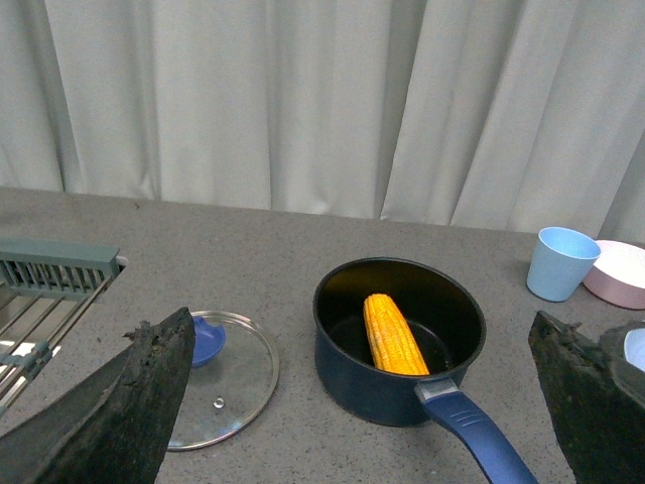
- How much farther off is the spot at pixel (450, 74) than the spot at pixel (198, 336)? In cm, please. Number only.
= 17.2
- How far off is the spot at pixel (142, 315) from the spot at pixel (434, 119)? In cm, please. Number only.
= 49.5
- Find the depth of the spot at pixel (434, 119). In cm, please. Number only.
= 61.0
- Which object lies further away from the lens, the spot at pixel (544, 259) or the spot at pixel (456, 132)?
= spot at pixel (456, 132)
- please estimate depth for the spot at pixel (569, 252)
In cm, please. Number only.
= 56.5
